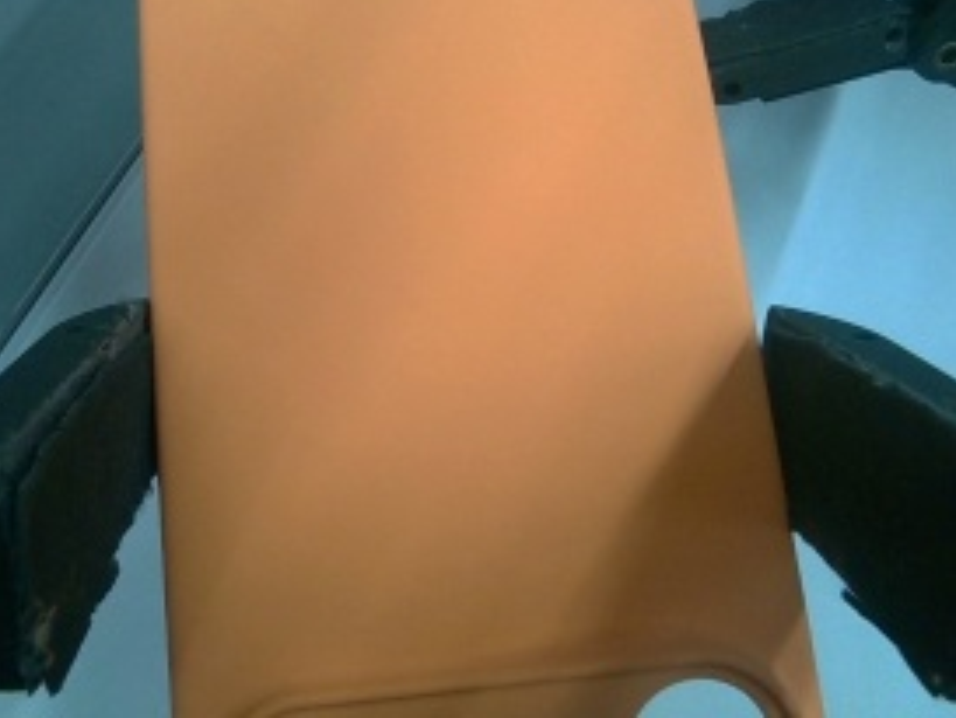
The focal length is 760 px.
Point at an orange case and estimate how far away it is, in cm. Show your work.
Position in the image: (442, 299)
Edges: (152, 313), (747, 288)
Span in pixels = √((747 - 152)² + (313 - 288)²) = 596 px
Physical span ≈ 6.7 cm
Distance from the camera = focal length × physical span / span in pixels = 760 × 6.7 / 596 = 8.5 cm
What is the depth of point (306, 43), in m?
0.09
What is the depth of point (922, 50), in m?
0.13
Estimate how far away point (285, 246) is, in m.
0.09
